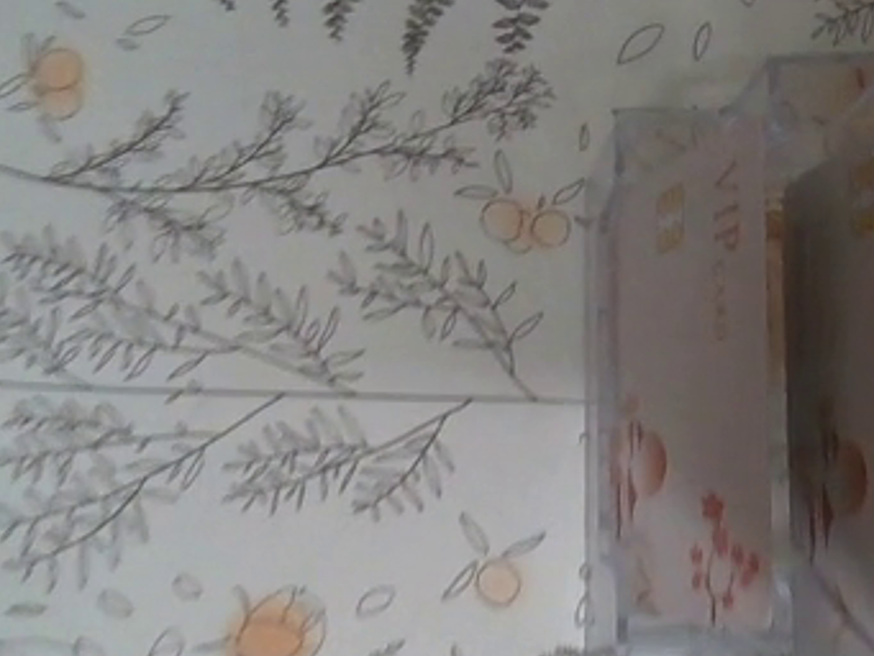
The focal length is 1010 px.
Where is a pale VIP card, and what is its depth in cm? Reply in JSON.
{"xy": [693, 275], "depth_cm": 18.2}
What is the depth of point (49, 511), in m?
0.211
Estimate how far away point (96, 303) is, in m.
0.215
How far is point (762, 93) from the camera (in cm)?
19.9
